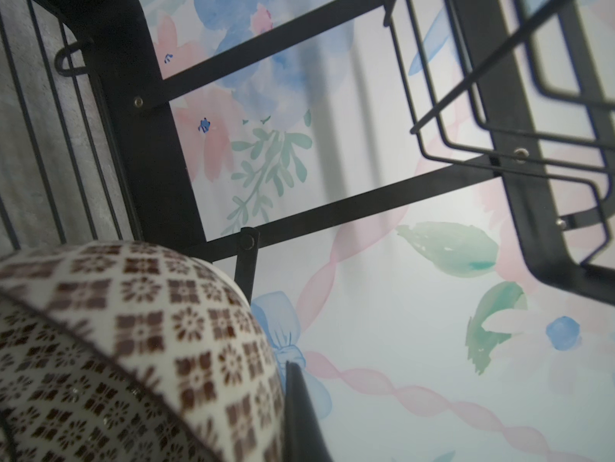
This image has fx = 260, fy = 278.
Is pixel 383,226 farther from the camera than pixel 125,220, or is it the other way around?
Pixel 383,226.
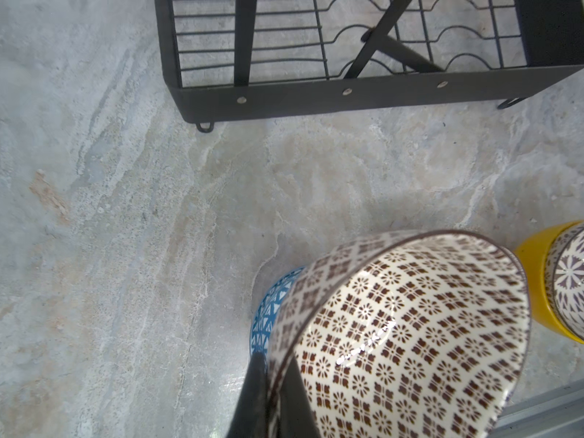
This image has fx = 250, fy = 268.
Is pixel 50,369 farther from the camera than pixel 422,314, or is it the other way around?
Pixel 50,369.
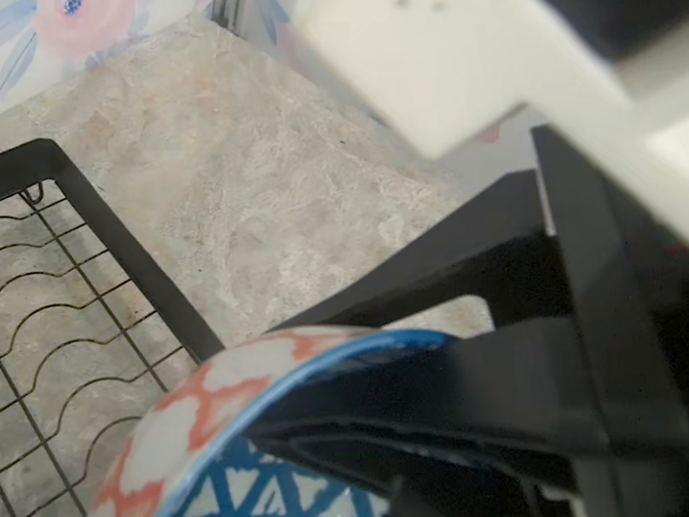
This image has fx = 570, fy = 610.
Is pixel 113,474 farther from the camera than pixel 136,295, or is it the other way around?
Pixel 136,295.
